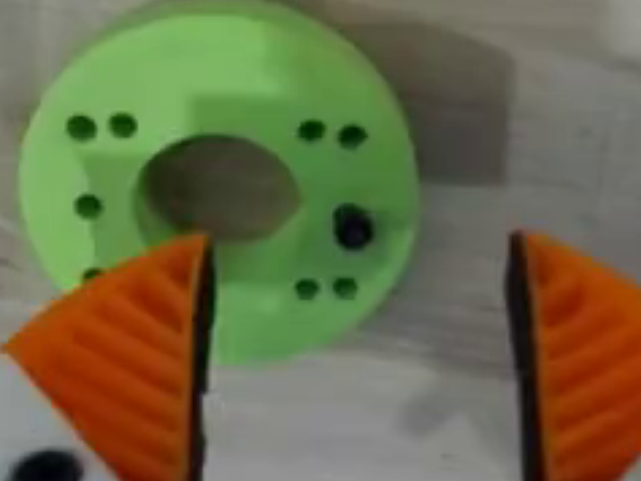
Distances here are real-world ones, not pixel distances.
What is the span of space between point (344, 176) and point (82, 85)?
0.058 metres

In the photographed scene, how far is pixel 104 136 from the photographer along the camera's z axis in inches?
8.26

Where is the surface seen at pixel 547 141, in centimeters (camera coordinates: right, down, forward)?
(5.3, -2.3, 23.0)

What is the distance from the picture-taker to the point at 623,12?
21.3 centimetres

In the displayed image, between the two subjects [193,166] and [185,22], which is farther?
[193,166]

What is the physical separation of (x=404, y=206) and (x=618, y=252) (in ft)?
0.203

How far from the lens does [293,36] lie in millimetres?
200

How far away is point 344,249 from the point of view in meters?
0.217

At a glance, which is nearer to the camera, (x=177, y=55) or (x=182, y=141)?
(x=177, y=55)

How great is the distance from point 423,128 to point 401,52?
1.9cm

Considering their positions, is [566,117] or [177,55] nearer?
[177,55]

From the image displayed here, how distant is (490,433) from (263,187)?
0.099 m

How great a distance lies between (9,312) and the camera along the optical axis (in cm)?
25.7

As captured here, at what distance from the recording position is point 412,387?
0.876 ft

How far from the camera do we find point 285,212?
23.7cm

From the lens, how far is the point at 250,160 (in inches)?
9.11

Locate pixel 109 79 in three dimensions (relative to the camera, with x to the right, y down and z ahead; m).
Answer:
(-0.043, -0.033, 0.204)
